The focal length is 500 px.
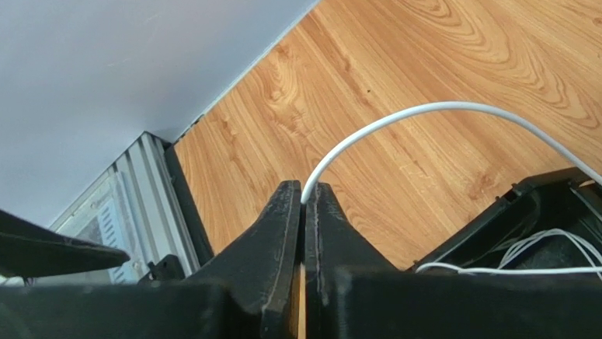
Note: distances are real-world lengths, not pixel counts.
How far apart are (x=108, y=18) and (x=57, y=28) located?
0.058m

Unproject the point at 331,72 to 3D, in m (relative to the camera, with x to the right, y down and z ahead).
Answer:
(0.035, -0.113, 0.575)

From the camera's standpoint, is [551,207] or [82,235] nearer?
[551,207]

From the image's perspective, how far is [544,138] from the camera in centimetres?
40.7

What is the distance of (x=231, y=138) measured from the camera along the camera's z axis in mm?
639

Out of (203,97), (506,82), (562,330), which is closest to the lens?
(562,330)

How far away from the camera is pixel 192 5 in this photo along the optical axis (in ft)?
2.028

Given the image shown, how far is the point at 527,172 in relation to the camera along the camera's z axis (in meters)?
0.419

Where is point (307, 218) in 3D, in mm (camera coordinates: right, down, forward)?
(1, 10, 111)

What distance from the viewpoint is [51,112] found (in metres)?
0.658

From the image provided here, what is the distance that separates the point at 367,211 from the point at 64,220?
1.734ft

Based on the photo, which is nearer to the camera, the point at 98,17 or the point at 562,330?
the point at 562,330

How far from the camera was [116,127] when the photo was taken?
0.721 meters

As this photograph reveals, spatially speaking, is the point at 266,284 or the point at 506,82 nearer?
the point at 266,284

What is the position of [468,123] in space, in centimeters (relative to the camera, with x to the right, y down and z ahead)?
(15.5, -4.3, 46.2)

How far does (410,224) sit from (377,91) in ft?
0.492

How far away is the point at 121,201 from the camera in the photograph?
2.366 feet

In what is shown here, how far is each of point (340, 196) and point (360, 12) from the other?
0.221 m

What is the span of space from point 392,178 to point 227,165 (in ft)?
0.750

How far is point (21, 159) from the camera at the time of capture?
69.5cm

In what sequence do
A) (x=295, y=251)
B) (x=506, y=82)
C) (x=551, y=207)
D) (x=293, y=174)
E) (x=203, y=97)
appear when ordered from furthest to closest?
(x=203, y=97) → (x=293, y=174) → (x=506, y=82) → (x=551, y=207) → (x=295, y=251)

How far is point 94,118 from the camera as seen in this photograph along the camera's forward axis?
693 millimetres
